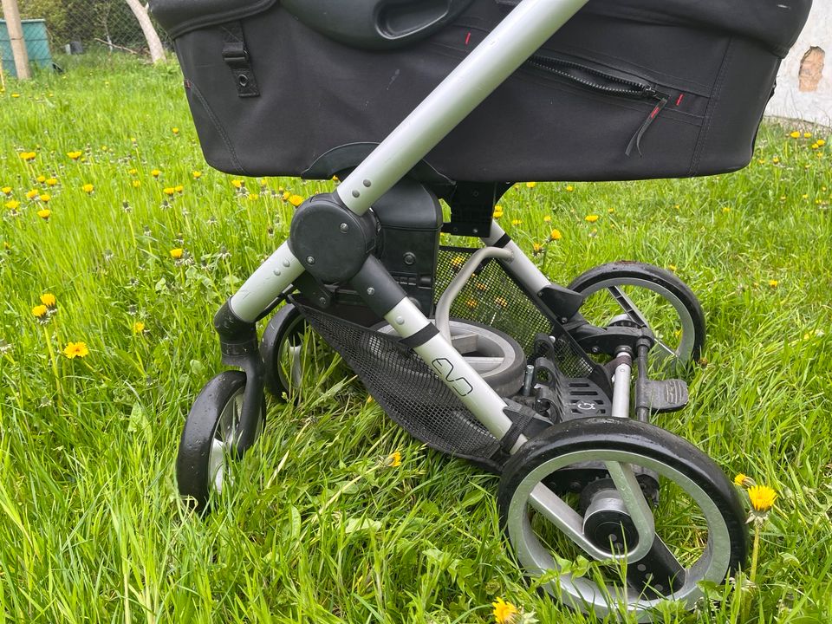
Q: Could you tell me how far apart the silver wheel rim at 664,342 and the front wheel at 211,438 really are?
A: about 0.94 m
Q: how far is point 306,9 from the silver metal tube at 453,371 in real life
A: about 0.50 m
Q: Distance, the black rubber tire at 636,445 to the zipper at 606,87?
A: about 0.44 m
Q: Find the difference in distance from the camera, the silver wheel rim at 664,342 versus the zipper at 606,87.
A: about 0.70 m
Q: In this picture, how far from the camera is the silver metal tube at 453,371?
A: about 1.31 m
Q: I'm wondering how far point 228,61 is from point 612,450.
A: about 0.70 m
